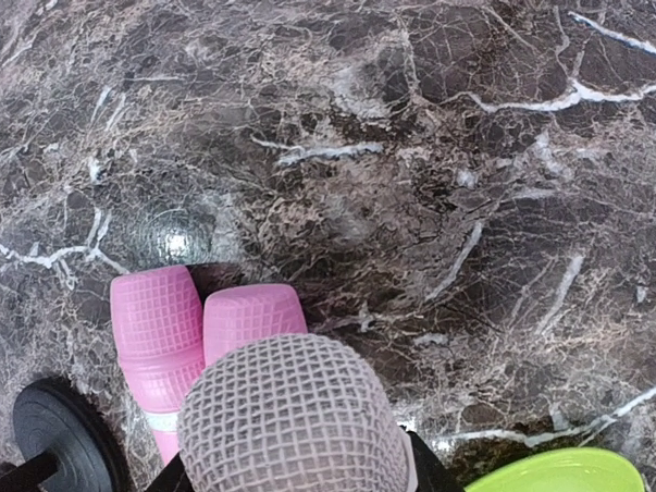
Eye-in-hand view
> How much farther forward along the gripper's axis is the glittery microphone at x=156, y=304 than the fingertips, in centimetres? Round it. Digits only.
6
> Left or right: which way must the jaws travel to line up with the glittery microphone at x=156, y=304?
left
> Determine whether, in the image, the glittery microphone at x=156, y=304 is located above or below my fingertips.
Above.
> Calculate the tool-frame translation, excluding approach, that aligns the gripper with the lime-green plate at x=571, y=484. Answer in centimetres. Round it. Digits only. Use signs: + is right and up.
(+14, -7)
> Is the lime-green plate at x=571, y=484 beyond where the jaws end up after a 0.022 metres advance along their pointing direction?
Nope.
